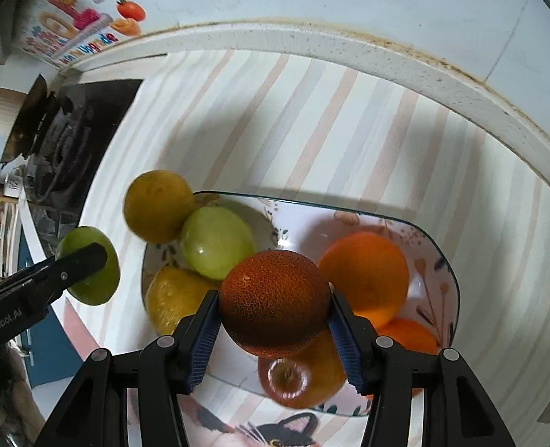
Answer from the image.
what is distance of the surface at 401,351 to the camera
Around 0.06 m.

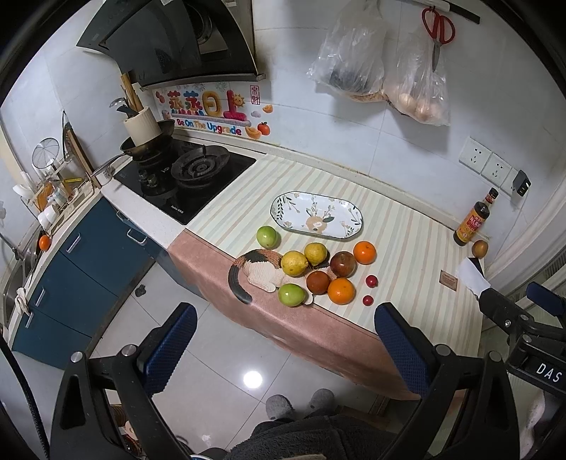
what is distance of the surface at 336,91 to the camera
Around 0.49 m.

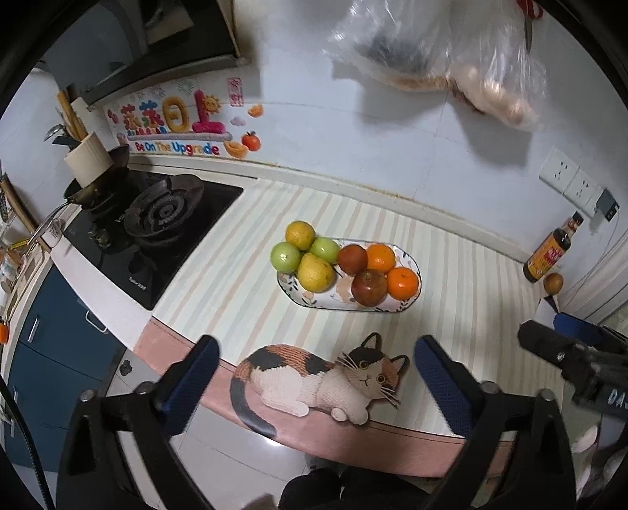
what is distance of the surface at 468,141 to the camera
Around 0.36 m.

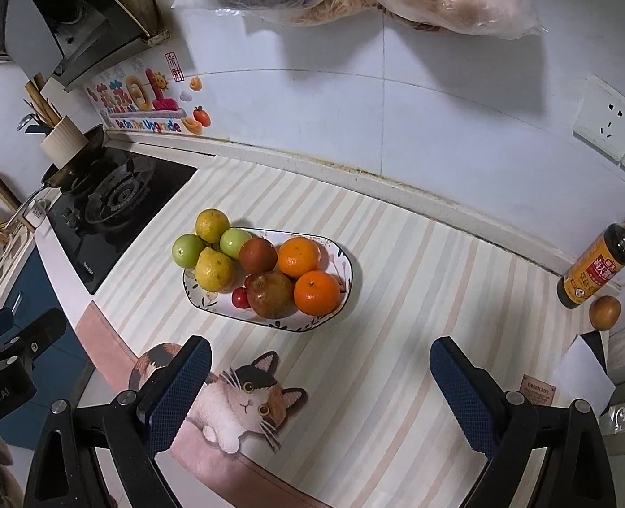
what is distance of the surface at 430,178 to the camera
Around 0.41 m.

